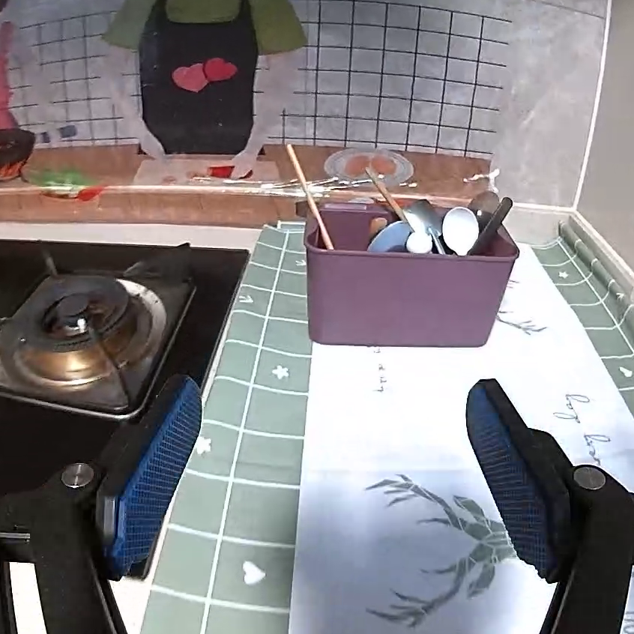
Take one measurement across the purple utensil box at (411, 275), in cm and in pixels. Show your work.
Real span ≈ 18.0 cm
Endpoints: (306, 273), (508, 278)
Apparent span = √((508 - 306)² + (278 - 273)²) = 202 px
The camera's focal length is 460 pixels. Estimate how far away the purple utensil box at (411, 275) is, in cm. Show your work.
Depth = focal length × real span / apparent span = 460 × 18.0 / 202 = 41.0 cm
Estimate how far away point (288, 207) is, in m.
0.626
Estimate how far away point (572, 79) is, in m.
0.531
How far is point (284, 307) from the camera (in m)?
0.477
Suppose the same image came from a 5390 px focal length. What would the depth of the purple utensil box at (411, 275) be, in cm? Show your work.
Depth = focal length × real span / apparent span = 5390 × 18.0 / 202 = 480.3 cm
